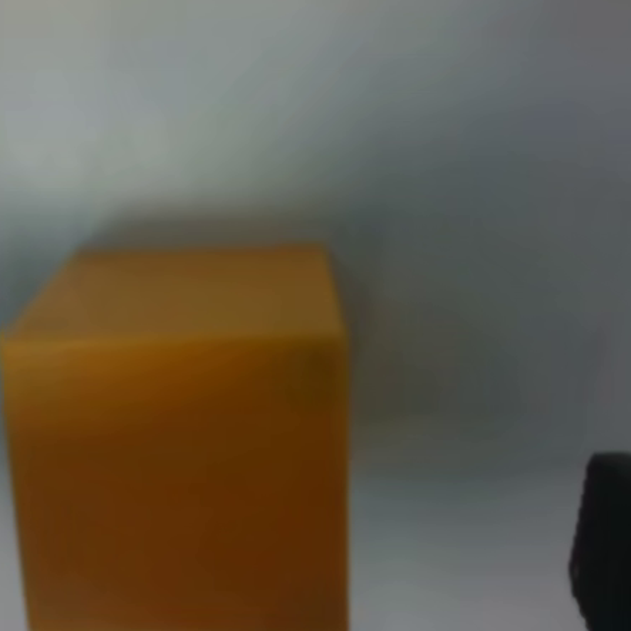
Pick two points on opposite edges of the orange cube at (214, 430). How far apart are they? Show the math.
True size ≈ 3.8 cm
Opposite edges: (6, 430), (348, 430)
Size in the image = 348 - 6 = 342 px
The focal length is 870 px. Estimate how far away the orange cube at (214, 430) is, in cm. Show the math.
Distance = focal length · true size / size in the image = 870 · 3.8 / 342 = 9.7 cm
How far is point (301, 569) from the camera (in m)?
0.100
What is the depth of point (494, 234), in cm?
11.9
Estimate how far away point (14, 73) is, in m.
0.117
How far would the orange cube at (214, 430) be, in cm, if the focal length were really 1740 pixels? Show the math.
Distance = focal length · true size / size in the image = 1740 · 3.8 / 342 = 19.3 cm
